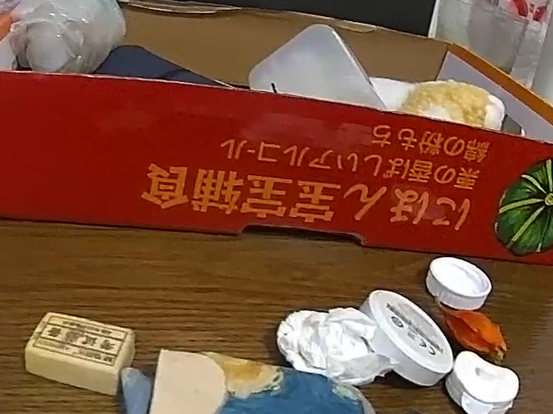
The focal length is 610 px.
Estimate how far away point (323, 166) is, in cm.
25.8
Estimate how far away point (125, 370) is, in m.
0.18
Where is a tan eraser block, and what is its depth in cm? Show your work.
Location: (81, 353)
Endpoints: (29, 339), (129, 364)
Size in pixels = sqrt((129 - 29)**2 + (364 - 339)**2) = 103 px
Real size ~ 3.4 cm
Distance from the camera = focal length * real size / size in pixels = 610 * 3.4 / 103 = 20.1 cm
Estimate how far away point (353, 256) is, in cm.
27.9
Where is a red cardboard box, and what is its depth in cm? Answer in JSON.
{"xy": [116, 150], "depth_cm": 25.0}
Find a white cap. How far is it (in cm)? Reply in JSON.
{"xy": [415, 346], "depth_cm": 19.9}
